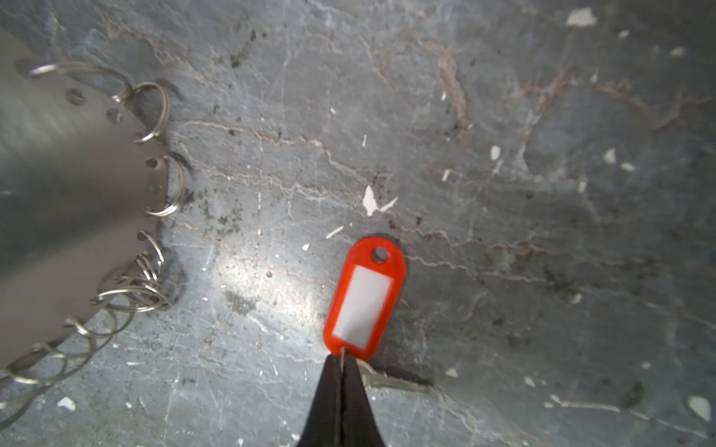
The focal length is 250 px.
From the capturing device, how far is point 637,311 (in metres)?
0.08

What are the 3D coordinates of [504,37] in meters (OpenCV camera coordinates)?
(0.048, -0.052, 0.074)

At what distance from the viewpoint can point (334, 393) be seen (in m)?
0.07

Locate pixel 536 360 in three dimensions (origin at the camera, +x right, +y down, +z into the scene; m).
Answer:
(0.070, 0.046, 0.090)

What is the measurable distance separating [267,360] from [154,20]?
13.4 cm

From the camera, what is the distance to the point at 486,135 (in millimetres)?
80

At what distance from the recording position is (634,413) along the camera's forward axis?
87 mm

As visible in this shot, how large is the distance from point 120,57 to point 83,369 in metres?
0.15

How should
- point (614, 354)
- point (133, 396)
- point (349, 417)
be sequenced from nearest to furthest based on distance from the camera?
point (349, 417) → point (614, 354) → point (133, 396)

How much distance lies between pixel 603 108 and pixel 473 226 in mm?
47

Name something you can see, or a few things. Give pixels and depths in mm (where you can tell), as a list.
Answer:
- keyring [69, 185]
- tiny metal key [391, 381]: 100 mm
- small red tag [364, 298]: 94 mm

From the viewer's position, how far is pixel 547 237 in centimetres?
8.2

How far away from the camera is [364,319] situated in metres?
0.10

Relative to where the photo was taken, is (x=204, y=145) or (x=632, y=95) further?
(x=204, y=145)

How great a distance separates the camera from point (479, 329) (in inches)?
3.60

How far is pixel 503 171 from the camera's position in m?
0.08

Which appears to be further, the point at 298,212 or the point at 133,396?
the point at 133,396
